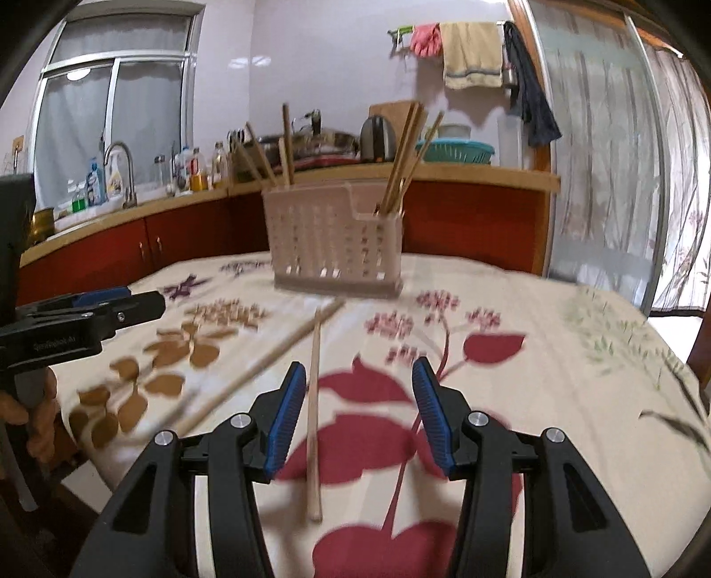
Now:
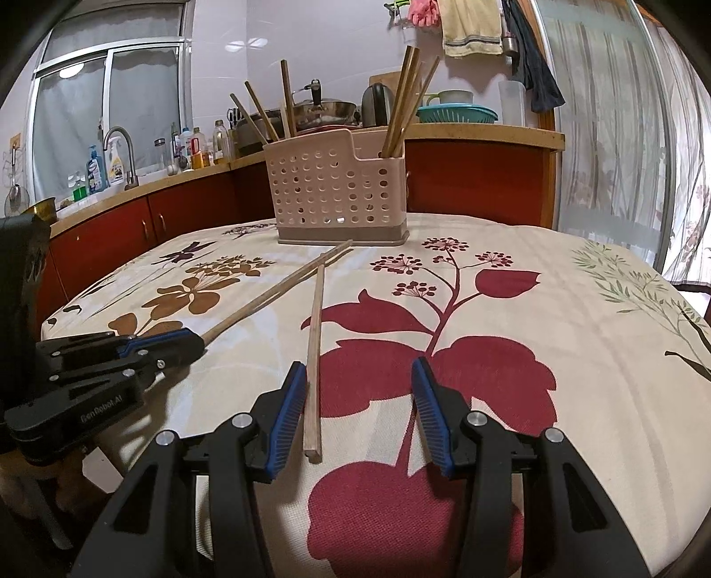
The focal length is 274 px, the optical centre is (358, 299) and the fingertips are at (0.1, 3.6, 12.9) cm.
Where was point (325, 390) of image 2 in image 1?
[323, 460]
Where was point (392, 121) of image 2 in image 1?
[391, 175]
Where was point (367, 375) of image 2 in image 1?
[360, 447]
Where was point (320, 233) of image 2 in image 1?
[315, 283]
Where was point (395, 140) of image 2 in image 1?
[394, 196]
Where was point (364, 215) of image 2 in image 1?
[359, 269]
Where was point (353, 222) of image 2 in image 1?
[348, 275]
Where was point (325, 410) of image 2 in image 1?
[323, 479]
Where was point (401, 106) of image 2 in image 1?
[401, 164]
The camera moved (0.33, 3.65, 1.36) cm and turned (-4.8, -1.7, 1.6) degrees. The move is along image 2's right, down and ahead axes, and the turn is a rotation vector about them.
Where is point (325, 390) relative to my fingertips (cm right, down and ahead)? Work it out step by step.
Match in image 1: (323, 460)
Lens distortion: too large to triangulate
Depth ~ 13.4 cm
Right of the camera ~ -1.7 cm
Down from the camera ~ 4.6 cm
From the fingertips = (right, down, depth) - fingertips = (-1.7, 4.6, 13.4) - (0.1, 3.6, 12.9) = (-1.8, 1.0, 0.5) cm
If I closed now, would that point be between the fingertips? maybe
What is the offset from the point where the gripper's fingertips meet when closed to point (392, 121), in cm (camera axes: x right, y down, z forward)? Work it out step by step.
Match in image 1: (391, 175)
Lens distortion: too large to triangulate
Depth ~ 23.9 cm
Right of the camera ~ 3.6 cm
Down from the camera ~ -18.6 cm
From the fingertips = (right, down, depth) - fingertips = (3.6, -18.6, 23.9) - (0.1, 3.6, 12.9) = (3.5, -22.2, 11.0) cm
If I closed now, would that point be between the fingertips? no
